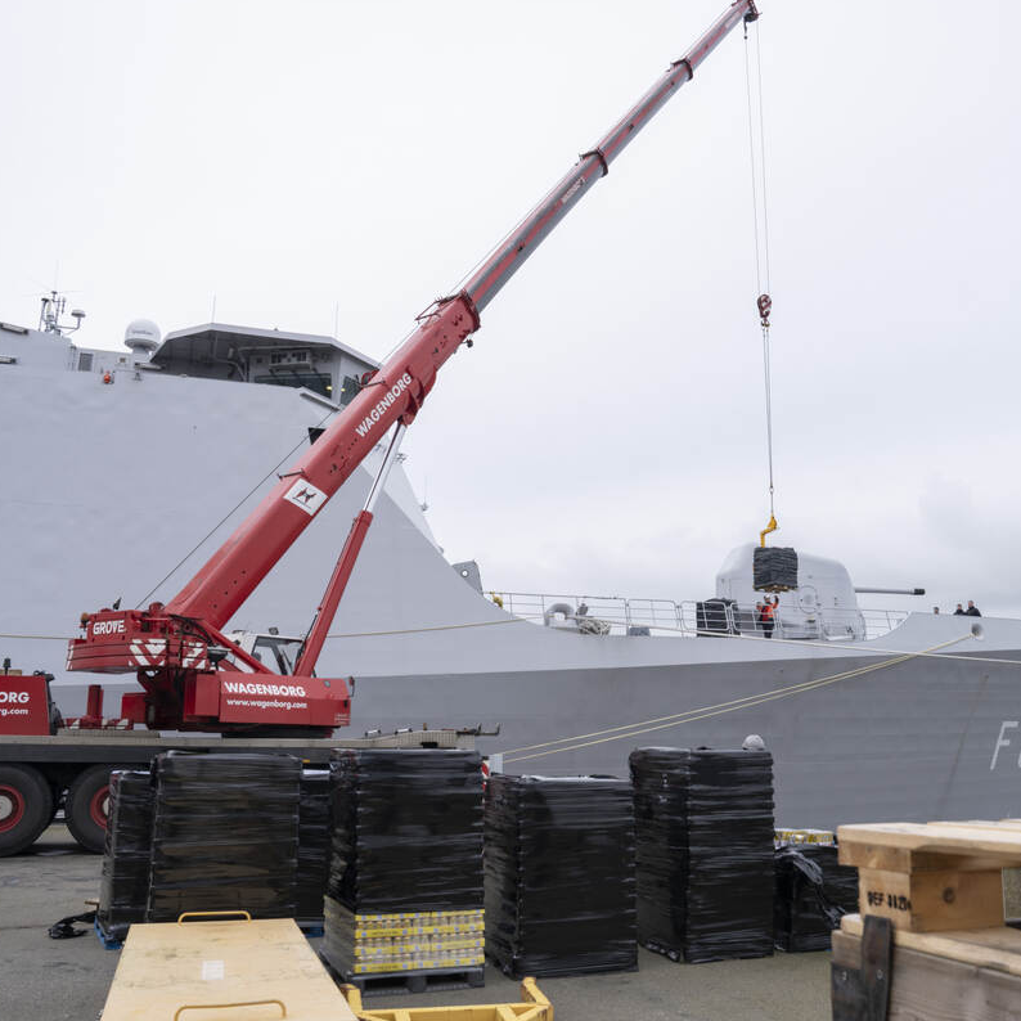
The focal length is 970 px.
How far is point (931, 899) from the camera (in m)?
2.197
